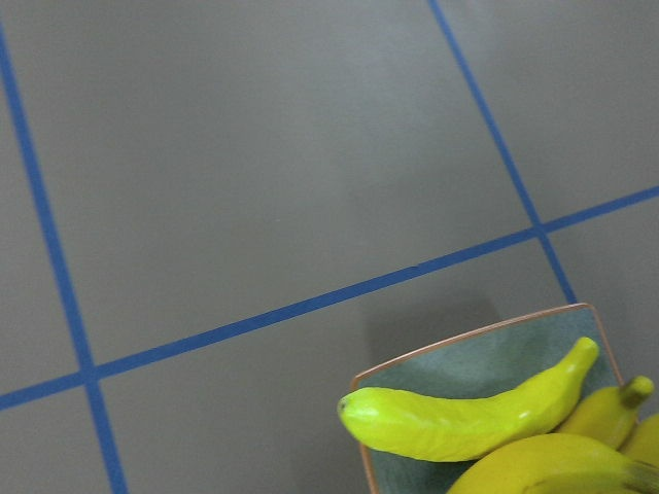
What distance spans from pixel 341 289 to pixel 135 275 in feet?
0.527

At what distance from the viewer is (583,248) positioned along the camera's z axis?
0.450m

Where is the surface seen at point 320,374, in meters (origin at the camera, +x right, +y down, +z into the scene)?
(-0.007, 0.098, 0.374)

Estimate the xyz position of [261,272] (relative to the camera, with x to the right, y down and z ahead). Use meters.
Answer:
(-0.055, 0.019, 0.383)

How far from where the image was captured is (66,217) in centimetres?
36.3

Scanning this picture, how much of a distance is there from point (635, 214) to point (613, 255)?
0.179 ft

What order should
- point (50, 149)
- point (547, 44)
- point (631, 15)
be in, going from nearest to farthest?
point (50, 149) → point (547, 44) → point (631, 15)

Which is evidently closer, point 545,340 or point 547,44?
point 545,340

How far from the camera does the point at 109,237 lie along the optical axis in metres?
0.366

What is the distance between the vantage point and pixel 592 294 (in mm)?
440

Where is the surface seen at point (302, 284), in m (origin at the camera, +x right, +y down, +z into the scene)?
(-0.022, 0.029, 0.388)

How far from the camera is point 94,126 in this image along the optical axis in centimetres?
38.4

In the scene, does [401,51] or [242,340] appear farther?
[401,51]

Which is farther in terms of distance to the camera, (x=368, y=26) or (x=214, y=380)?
(x=368, y=26)

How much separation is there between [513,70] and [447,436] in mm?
366

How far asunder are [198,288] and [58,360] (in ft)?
0.355

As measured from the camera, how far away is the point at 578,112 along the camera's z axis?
1.597ft

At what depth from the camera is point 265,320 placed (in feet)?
1.230

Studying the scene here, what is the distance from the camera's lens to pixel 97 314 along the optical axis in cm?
35.1

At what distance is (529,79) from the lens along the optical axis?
0.484m

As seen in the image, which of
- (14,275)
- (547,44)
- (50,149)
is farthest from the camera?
(547,44)

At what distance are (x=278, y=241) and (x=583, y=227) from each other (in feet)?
0.954

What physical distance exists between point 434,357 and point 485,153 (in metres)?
0.217
